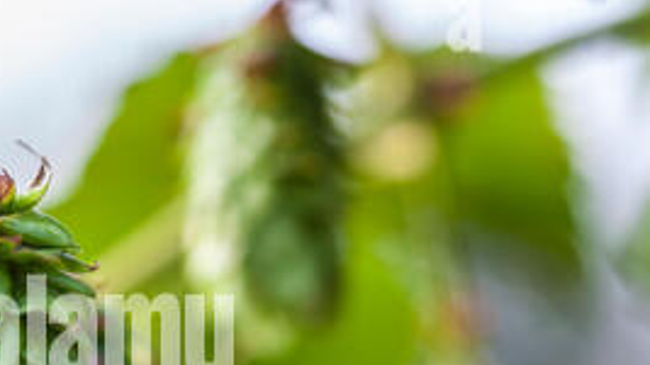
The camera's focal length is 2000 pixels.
Report the depth value at the blurred hop cone at (266, 183). 30.5 cm from the camera.
Whats the length of the blurred hop cone at (266, 183) I'd guess 5.0 cm.
To pick up the blurred hop cone at (266, 183), how wide is it across? Approximately 2.4 cm.
